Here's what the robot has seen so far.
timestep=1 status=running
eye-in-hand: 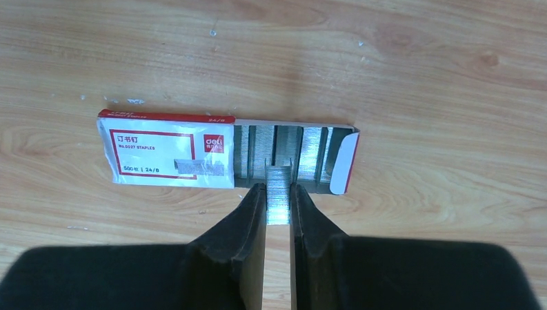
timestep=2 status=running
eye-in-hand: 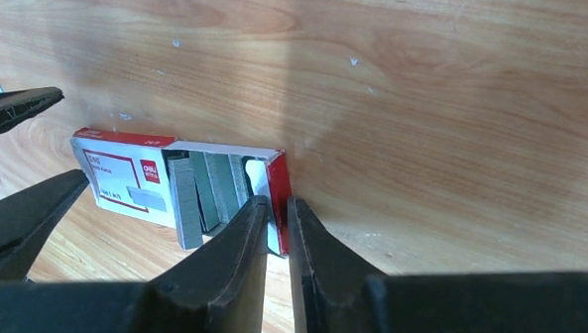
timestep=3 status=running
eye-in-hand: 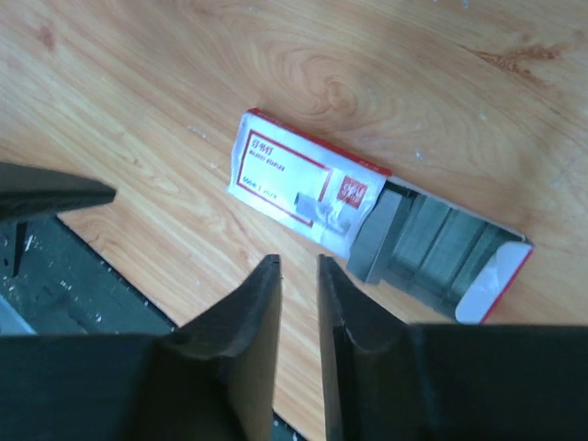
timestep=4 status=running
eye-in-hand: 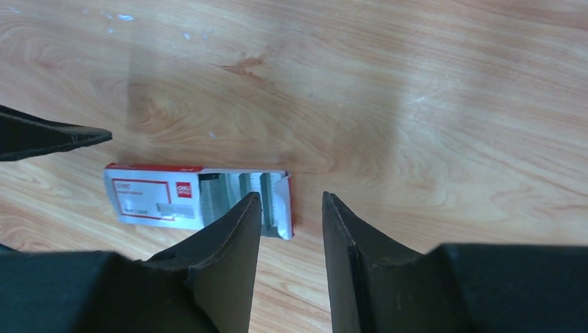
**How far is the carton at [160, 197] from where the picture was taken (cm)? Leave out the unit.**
18.3

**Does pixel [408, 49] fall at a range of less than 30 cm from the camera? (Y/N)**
Y

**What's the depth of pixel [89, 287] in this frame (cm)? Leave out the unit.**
3.2

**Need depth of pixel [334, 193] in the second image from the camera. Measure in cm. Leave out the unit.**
14.0

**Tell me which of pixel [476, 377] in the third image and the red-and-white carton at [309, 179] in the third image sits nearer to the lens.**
pixel [476, 377] in the third image

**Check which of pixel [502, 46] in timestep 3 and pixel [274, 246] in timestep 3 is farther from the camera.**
pixel [274, 246] in timestep 3

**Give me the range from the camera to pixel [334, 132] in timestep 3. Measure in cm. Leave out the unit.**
16.2

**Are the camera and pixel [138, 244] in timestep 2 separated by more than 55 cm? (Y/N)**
N

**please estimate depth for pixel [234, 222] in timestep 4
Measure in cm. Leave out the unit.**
10.2

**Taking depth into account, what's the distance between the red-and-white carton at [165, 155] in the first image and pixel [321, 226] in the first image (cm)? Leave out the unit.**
9.7

